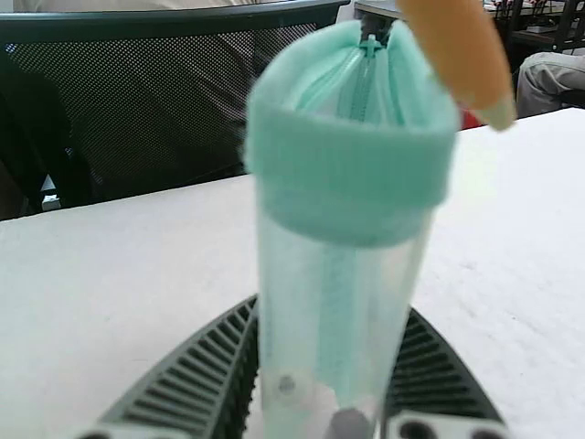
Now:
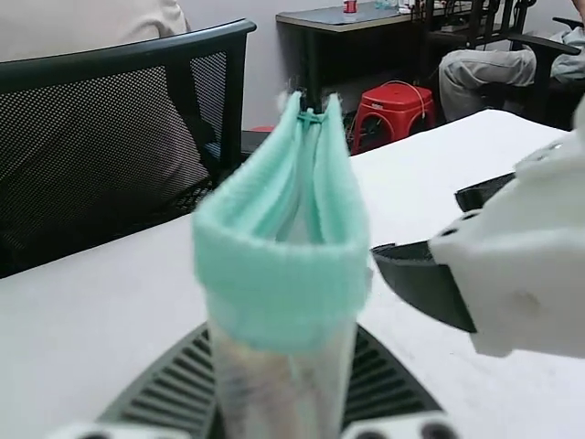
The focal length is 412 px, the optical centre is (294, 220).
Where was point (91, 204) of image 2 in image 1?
[167, 154]
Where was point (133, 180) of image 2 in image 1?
[207, 137]
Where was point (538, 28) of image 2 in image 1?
out of view
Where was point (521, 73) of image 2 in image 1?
out of view
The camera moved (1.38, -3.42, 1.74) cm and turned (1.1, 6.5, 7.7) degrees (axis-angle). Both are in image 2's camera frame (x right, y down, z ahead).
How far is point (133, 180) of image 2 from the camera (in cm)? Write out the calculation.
Match in image 1: (207, 137)
Lens distortion: small
With the camera's turn undone = (207, 137) rotated by (-1.1, -6.5, -7.7) degrees = (147, 159)
Disparity in y = 159 − 180 = -21 px
Pixels from centre = 159 − 220 = -61 px
Depth = (focal length × move down − pixels from centre × move ahead) / disparity = (412 × (-3.42) − (-61) × 1.74) / (-21) = (-1409.04 − (-106.14)) / (-21) = -1302.9 / (-21) = 62.0 cm
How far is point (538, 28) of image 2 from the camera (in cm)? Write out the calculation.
Match in image 1: out of view, so can't triangulate
Depth ≈ 171.4 cm
